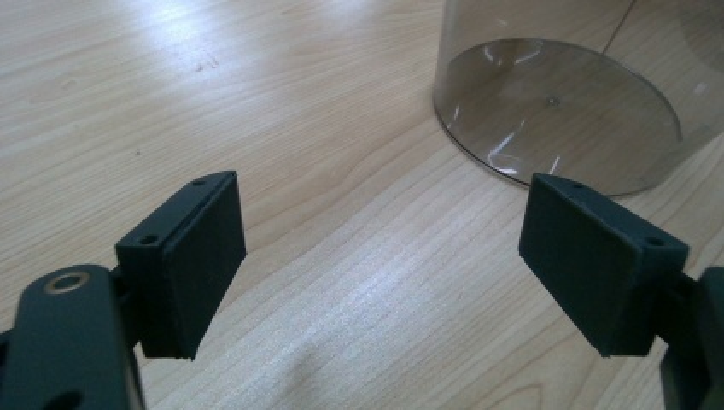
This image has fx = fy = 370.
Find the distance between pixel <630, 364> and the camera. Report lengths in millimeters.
139 mm
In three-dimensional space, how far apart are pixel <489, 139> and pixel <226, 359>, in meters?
0.152 m
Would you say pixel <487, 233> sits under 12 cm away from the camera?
no
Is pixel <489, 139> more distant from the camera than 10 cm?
yes
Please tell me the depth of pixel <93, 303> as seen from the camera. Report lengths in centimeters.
6.0 cm
